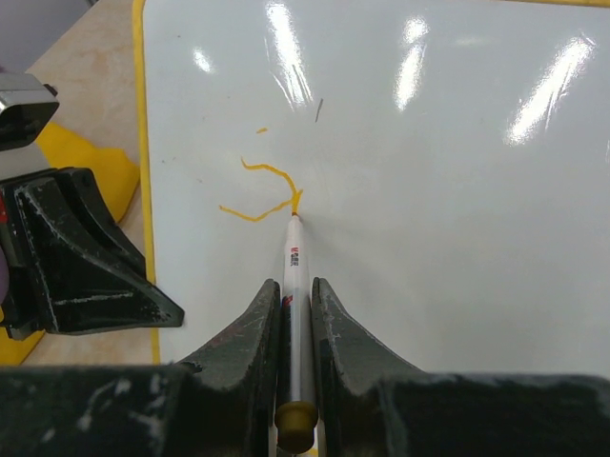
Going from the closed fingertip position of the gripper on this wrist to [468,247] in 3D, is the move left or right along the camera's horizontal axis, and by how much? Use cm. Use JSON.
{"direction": "right", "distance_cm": 7.8}

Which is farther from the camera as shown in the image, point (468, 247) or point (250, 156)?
point (250, 156)

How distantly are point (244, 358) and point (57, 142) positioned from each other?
43.5 cm

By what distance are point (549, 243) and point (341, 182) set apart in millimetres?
97

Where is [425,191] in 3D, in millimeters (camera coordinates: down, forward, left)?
(-17, 189, -55)

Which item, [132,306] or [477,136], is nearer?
[477,136]

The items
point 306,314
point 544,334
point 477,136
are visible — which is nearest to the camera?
point 306,314

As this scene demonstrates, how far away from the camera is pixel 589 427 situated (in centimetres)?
3.1

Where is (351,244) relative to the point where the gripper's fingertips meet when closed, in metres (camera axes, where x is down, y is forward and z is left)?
(-0.013, 0.062, -0.025)

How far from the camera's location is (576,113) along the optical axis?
158mm

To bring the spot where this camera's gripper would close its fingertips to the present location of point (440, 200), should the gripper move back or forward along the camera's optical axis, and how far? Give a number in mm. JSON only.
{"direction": "forward", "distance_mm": 39}

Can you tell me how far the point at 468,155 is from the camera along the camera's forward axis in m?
0.177

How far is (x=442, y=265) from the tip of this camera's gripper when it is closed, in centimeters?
8.4

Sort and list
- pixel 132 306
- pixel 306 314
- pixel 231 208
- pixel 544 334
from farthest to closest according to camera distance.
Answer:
pixel 132 306 > pixel 231 208 > pixel 544 334 > pixel 306 314

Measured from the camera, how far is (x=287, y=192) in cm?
21.2

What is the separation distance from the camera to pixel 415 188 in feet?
0.621

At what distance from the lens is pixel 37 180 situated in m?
0.250

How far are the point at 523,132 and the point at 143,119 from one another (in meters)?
0.188

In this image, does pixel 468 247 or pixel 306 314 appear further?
pixel 468 247

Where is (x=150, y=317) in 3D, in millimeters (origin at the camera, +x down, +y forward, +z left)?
(58, 267, 100)

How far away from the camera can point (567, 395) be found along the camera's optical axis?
3.3 centimetres

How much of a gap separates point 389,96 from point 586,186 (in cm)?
8.9

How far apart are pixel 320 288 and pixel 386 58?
4.13 inches

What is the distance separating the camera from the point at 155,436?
0.106ft

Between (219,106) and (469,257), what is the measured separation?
143 mm

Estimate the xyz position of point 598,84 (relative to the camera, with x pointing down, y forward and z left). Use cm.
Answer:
(-5.5, 15.3, -11.1)

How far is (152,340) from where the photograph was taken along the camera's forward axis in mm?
288
